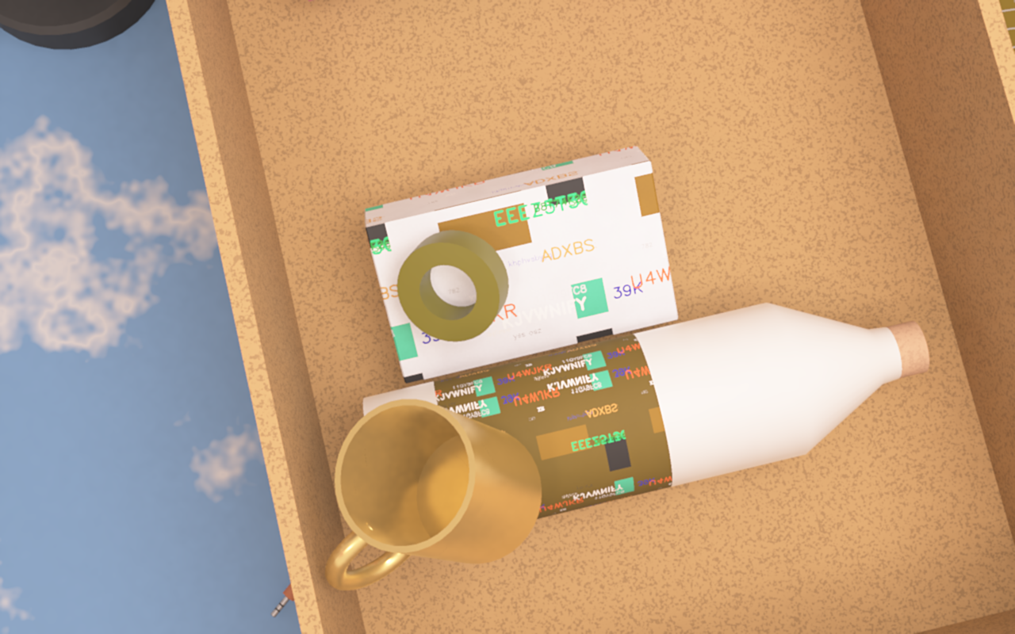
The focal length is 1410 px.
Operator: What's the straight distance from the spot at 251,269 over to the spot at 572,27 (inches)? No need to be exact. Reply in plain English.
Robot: The spot at 251,269 and the spot at 572,27 sit about 11 inches from each other.
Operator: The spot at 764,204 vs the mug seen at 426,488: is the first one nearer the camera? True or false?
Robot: False.
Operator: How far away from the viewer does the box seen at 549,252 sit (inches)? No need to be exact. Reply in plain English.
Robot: Seen from the camera, the box seen at 549,252 lies at a depth of 31 inches.
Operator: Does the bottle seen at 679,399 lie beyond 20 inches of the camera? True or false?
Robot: True.
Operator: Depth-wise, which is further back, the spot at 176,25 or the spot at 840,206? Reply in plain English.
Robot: When the spot at 176,25 and the spot at 840,206 are compared by camera distance, the farther is the spot at 840,206.
